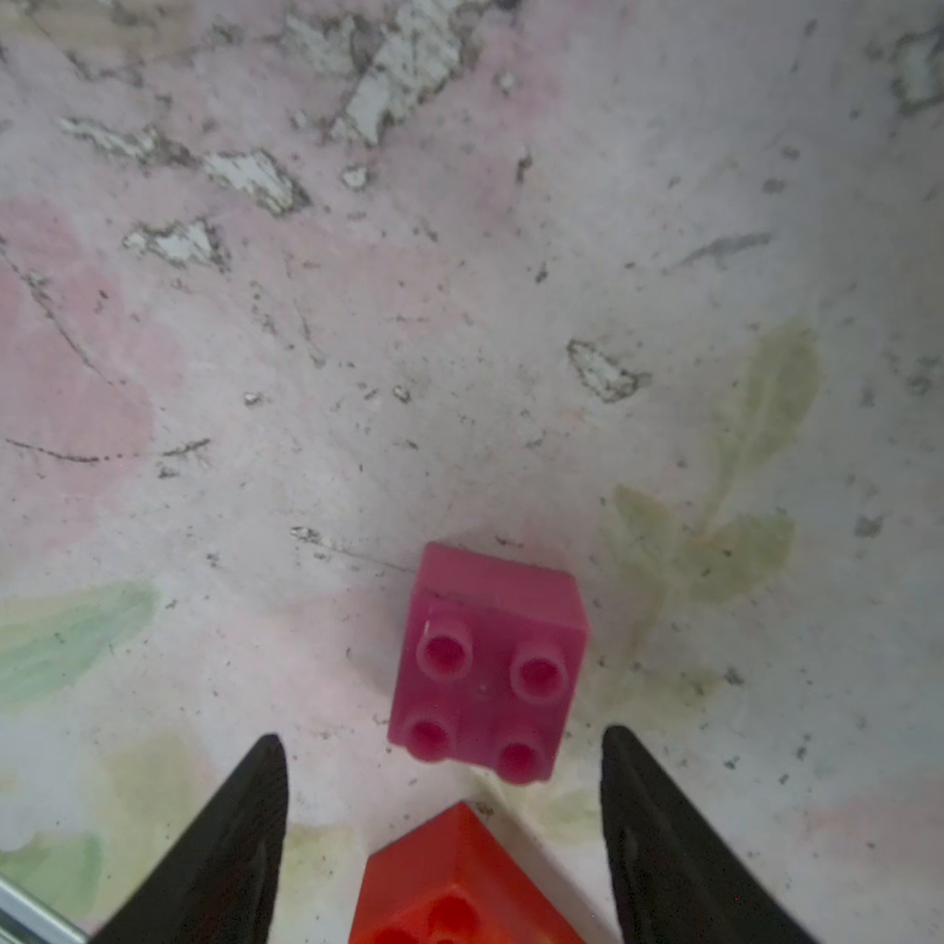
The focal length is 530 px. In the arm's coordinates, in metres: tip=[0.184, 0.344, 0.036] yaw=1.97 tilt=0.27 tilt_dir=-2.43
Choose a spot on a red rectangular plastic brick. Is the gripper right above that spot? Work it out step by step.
Red rectangular plastic brick: pixel (449, 890)
Going straight down, the gripper lands at: (440, 764)
Offset right in the image: about 0.001 m
Offset up in the image: about -0.034 m
Image right, in the arm's axes = (cos(yaw), sin(yaw)) = (cos(1.97), sin(1.97)) = (-0.389, 0.921)
Image up, in the arm's axes = (-sin(yaw), cos(yaw)) = (-0.921, -0.389)
Move = offset right * image right + offset up * image up = 0.001 * (-0.389, 0.921) + (-0.034) * (-0.921, -0.389) = (0.031, 0.014) m
Goal = tip + move = (0.184, 0.344) + (0.031, 0.014) = (0.215, 0.358) m
Length of the move = sqrt(0.031^2 + 0.014^2) = 0.034 m
Lined up (within 0.02 m)? 0.034 >= 0.02, so no
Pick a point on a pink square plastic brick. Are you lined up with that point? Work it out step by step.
Pink square plastic brick: pixel (488, 663)
Going straight down, the gripper lands at: (440, 764)
Offset right in the image: about 0.009 m
Offset up in the image: about 0.018 m
Image right, in the arm's axes = (cos(yaw), sin(yaw)) = (cos(1.97), sin(1.97)) = (-0.389, 0.921)
Image up, in the arm's axes = (-sin(yaw), cos(yaw)) = (-0.921, -0.389)
Move = offset right * image right + offset up * image up = 0.009 * (-0.389, 0.921) + 0.018 * (-0.921, -0.389) = (-0.020, 0.001) m
Goal = tip + move = (0.184, 0.344) + (-0.020, 0.001) = (0.164, 0.345) m
Length of the move = sqrt((-0.020)^2 + 0.001^2) = 0.02002 m
Lined up (within 0.02 m)? 0.02002 >= 0.02, so no
